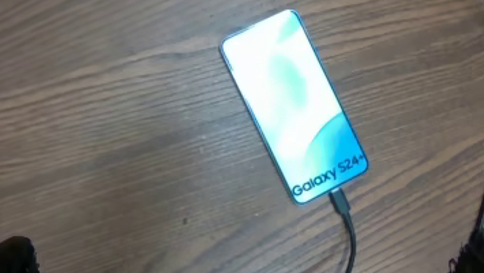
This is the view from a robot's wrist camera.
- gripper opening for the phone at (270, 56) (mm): 73
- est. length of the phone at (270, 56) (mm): 158
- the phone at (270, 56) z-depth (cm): 38
